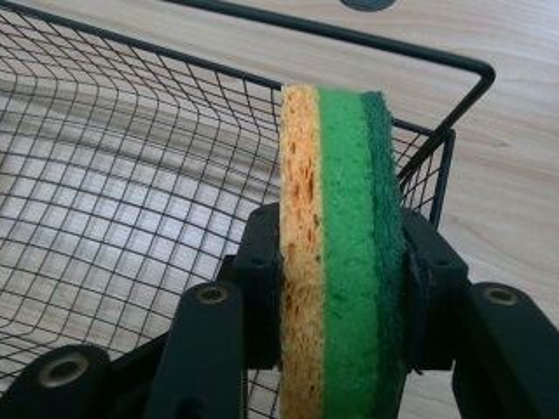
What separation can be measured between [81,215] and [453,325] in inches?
8.23

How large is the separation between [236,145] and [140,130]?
61 millimetres

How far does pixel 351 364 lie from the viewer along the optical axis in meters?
0.075

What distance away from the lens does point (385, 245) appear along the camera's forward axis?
7.9 cm

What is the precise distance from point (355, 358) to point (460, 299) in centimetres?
2.4

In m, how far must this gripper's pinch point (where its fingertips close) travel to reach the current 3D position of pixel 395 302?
0.037

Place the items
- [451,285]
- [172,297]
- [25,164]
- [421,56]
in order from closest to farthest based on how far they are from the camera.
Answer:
[451,285]
[421,56]
[172,297]
[25,164]

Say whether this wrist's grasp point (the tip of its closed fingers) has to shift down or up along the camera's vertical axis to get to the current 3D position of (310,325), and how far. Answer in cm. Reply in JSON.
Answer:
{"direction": "down", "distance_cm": 1.7}

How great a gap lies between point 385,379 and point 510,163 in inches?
7.89

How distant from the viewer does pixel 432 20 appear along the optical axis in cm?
25.4

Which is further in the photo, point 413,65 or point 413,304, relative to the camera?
point 413,65

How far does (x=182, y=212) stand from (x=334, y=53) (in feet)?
0.467

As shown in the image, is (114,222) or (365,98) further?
(114,222)

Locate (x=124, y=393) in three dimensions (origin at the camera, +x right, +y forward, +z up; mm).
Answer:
(-25, 63, -30)

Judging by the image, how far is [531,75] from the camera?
0.240 meters

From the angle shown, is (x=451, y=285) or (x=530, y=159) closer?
(x=451, y=285)

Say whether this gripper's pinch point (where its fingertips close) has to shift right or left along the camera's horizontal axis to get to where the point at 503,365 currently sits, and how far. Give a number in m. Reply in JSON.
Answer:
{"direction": "right", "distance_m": 0.018}

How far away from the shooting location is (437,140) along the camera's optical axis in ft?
0.498

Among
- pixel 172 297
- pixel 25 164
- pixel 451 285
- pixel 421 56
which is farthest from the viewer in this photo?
pixel 25 164

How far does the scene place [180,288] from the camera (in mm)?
208

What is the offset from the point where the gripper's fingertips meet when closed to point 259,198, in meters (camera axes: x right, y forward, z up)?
(-0.026, 0.110, 0.013)

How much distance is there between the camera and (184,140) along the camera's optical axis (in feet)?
0.767

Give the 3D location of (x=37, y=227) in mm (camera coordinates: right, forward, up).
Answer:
(-136, 220, -10)

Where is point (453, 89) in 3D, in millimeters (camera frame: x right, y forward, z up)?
(113, 239, 78)

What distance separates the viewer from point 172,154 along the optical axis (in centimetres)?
23.1

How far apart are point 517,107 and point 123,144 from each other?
249 millimetres

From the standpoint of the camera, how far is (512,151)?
0.226 m
